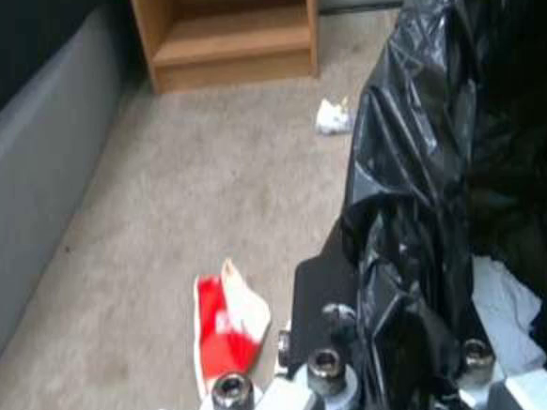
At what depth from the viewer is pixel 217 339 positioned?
0.578 metres

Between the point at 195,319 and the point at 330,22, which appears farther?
the point at 330,22

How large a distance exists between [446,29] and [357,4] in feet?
4.144

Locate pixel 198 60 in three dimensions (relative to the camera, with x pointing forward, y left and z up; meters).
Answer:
(1.091, 0.166, 0.242)

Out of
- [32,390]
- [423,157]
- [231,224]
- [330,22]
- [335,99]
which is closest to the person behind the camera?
[423,157]

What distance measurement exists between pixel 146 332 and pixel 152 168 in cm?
34.0

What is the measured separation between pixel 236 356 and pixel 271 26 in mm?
740

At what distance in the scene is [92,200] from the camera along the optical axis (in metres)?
0.875

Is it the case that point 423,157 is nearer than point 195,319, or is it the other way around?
point 423,157

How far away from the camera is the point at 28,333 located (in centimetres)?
66.8

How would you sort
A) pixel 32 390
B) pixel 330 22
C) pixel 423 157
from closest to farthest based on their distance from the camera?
pixel 423 157 < pixel 32 390 < pixel 330 22

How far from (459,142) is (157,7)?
111.2 cm

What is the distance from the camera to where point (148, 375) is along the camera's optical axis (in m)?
0.582

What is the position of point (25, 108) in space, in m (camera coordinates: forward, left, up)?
(0.733, 0.368, 0.106)

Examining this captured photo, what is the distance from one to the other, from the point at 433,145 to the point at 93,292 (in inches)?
26.67

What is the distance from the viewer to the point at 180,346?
0.607 metres

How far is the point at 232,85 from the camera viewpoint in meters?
1.110

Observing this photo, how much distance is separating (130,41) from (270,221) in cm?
61.7

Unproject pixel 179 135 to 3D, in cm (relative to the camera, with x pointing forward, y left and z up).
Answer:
(98.6, 19.0, 10.4)

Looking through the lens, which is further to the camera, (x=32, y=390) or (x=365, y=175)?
(x=32, y=390)

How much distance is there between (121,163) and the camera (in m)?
0.948

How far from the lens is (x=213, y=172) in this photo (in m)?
0.880

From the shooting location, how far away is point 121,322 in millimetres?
655
